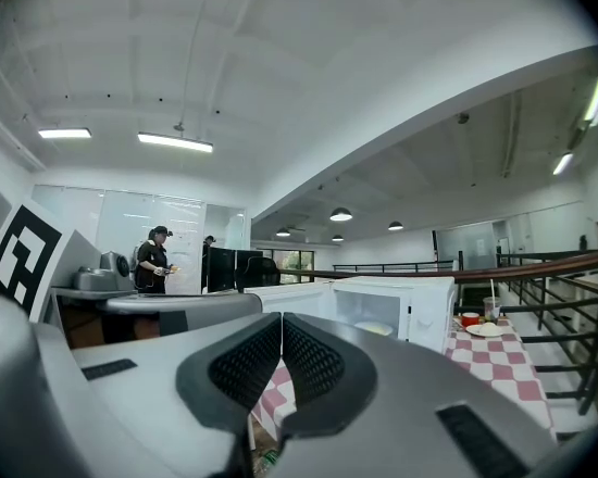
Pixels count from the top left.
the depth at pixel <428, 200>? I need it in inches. About 168.0 in.
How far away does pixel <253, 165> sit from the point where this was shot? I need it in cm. About 385.8 cm.
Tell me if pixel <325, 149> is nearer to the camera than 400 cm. Yep.
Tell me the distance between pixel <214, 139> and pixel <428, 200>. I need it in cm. About 597.4 cm.
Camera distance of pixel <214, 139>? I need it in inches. About 114.3 in.
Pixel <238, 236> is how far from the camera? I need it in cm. About 367.3 cm.
